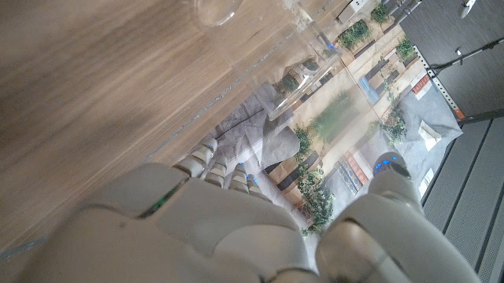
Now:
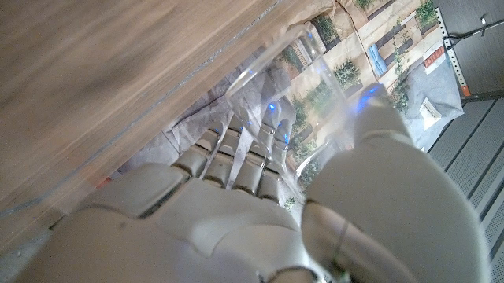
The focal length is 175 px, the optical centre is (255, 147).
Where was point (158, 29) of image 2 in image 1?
[186, 67]
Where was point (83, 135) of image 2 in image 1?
[111, 164]
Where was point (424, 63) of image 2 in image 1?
[412, 90]
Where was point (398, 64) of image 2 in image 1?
[388, 92]
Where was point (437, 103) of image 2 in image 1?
[434, 125]
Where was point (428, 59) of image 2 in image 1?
[415, 86]
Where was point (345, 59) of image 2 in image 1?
[339, 91]
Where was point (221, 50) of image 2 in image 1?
[230, 88]
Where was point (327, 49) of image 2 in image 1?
[321, 83]
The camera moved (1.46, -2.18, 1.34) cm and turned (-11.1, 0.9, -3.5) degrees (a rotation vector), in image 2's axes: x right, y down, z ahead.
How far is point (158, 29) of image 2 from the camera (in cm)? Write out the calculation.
Same point in image 1: (186, 67)
Lens distortion: small, but non-square pixels can throw off triangulation
Estimated depth ≈ 15.1 cm
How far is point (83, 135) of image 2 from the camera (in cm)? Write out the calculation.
Same point in image 1: (111, 164)
Lens distortion: small
Without the rotation = (111, 164) rotated by (11.1, -0.9, 3.5) degrees = (106, 121)
Shift in x = 106 - 83 = 23 px
Pixels from centre = 106 - 255 = -149 px
Depth = (focal length * move right - pixels from centre * move ahead) / shift = (175 * 1.46 - (-149) * 1.34) / 23 = (255.5 - (-199.66)) / 23 = 455.16 / 23 = 19.8 cm
